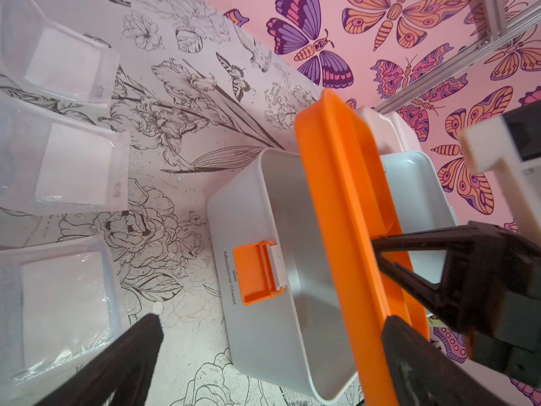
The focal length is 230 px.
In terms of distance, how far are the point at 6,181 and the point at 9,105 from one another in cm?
6.8

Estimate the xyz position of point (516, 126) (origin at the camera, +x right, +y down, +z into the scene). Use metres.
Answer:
(0.149, -0.043, 0.135)

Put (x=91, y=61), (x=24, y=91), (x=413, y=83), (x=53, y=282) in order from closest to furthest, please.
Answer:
(x=53, y=282) → (x=24, y=91) → (x=91, y=61) → (x=413, y=83)

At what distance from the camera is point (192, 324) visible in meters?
0.252

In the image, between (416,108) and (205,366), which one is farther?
(416,108)

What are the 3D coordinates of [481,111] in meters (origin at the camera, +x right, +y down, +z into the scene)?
(0.599, -0.244, 0.631)

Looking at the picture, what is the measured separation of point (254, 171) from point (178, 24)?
329 mm

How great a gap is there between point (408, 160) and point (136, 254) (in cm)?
40.5

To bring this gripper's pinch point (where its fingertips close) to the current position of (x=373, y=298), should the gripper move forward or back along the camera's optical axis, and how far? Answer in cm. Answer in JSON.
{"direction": "forward", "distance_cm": 3.7}

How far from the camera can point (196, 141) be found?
0.330 m

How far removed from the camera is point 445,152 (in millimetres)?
684

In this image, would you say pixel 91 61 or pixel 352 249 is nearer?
pixel 352 249

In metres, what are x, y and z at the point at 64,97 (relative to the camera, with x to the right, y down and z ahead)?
(-0.215, -0.103, 0.238)

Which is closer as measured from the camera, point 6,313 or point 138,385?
point 138,385

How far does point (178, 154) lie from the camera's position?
1.001 ft

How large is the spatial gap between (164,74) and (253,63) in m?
0.224

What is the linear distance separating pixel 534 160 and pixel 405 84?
0.762 m

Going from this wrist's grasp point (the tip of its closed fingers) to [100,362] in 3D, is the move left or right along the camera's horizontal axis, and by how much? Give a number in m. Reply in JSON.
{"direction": "left", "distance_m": 0.049}

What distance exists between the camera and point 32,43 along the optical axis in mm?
234

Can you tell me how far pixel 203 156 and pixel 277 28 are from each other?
411mm

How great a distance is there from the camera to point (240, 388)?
0.263 metres

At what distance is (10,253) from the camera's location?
0.587 feet

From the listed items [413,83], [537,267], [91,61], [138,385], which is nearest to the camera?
[138,385]

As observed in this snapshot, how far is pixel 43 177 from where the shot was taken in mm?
204

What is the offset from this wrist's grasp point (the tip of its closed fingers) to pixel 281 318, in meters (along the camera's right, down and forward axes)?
(0.008, 0.043, 0.100)

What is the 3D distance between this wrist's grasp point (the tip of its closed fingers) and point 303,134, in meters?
0.110

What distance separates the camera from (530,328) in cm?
11.8
